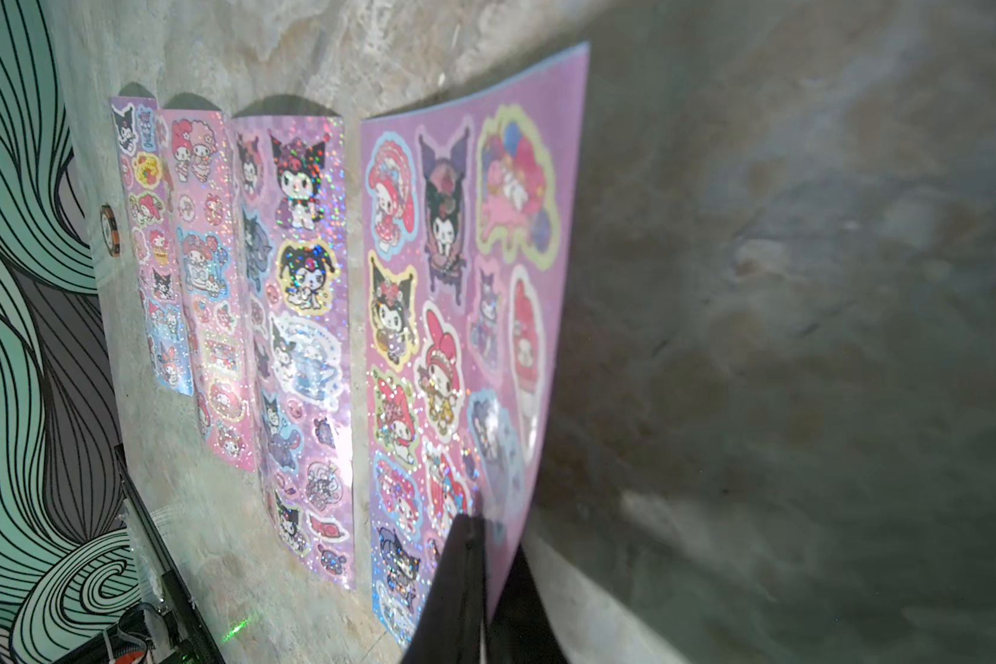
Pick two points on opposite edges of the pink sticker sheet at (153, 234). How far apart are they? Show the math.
Actual size ≈ 17.3 cm
Edges: (134, 98), (175, 389)
Size in the image = √((175 − 134)² + (389 − 98)²) = 294 px
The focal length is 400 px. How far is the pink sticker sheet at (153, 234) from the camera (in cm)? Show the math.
Depth = focal length × actual size ÷ size in the image = 400 × 17.3 ÷ 294 = 23.5 cm
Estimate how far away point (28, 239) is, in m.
0.42
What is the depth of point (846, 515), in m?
0.06
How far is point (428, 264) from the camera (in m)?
0.09
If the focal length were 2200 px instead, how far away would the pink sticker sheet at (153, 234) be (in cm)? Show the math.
Depth = focal length × actual size ÷ size in the image = 2200 × 17.3 ÷ 294 = 129.5 cm
